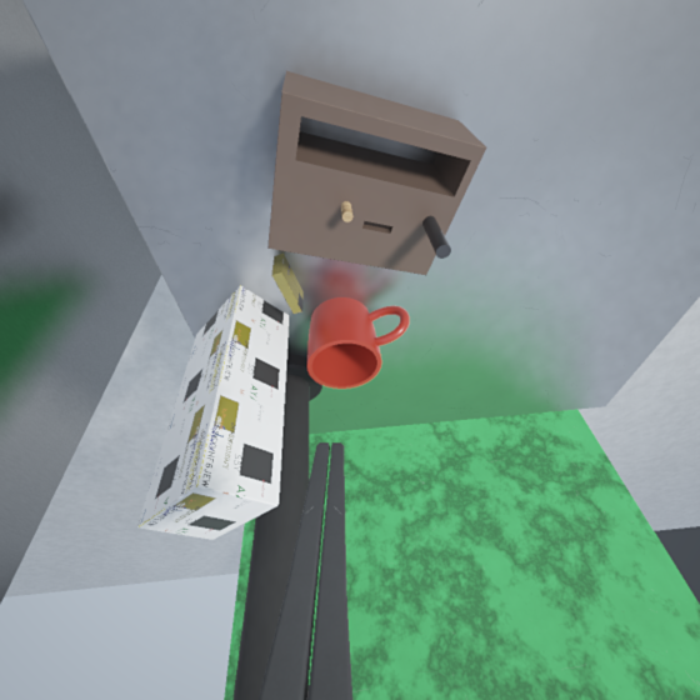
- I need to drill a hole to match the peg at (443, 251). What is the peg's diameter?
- 1 cm
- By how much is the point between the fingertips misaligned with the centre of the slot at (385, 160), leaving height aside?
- 6 cm
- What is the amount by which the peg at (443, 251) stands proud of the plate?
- 4 cm
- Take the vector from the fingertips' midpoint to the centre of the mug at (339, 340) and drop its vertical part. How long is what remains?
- 17 cm
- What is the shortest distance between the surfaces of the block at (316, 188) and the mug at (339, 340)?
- 6 cm
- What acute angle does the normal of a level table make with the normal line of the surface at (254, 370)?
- 90°
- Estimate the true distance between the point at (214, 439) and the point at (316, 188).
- 19 cm
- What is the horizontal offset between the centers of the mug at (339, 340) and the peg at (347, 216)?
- 17 cm
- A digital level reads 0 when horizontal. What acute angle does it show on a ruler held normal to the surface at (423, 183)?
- 0°
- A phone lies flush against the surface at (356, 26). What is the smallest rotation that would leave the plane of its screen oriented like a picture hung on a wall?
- 90°
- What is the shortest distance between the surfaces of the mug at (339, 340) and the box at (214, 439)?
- 2 cm
